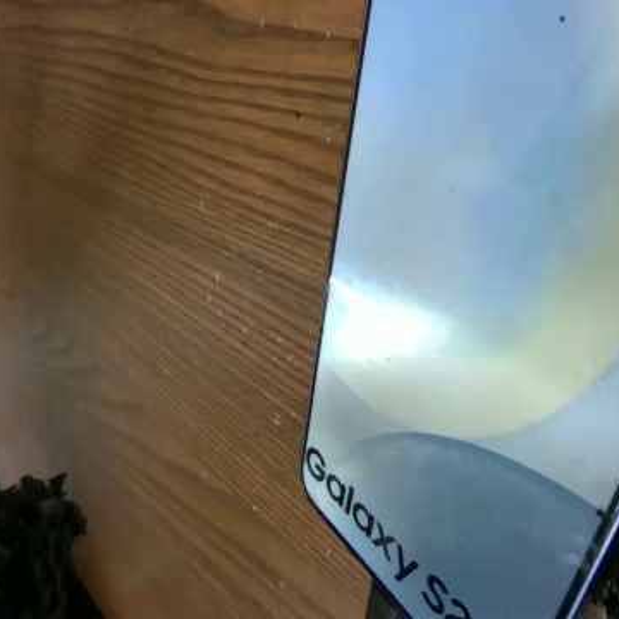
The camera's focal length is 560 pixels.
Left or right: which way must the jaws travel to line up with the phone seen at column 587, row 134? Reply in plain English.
The lateral correction needed for the phone seen at column 587, row 134 is to the right.
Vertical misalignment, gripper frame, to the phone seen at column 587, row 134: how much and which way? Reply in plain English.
In the tool frame, the up-or-down offset from the tool line to the phone seen at column 587, row 134 is 6.0 centimeters up.
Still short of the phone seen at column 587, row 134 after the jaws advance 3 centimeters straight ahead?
No.
